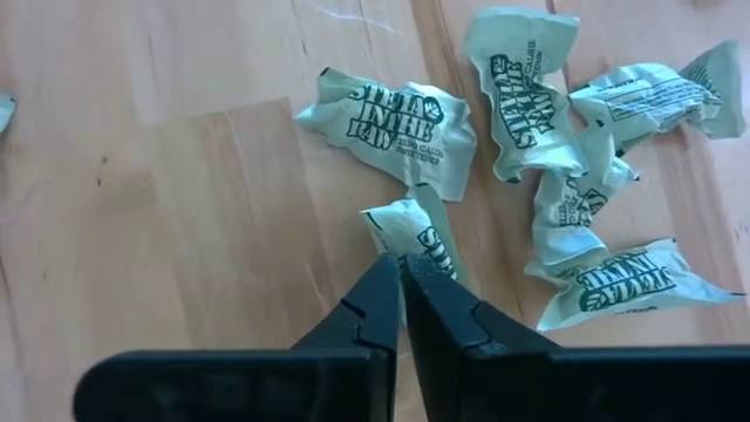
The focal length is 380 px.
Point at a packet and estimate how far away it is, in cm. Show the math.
Location: (402, 128)
Edges: (317, 86), (472, 160)
Apparent span = √((472 - 317)² + (160 - 86)²) = 172 px
Real span ≈ 5.1 cm
Distance = focal length × real span / apparent span = 380 × 5.1 / 172 = 11.3 cm
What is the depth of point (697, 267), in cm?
12.4
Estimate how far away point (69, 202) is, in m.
0.11
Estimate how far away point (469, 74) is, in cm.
11.9
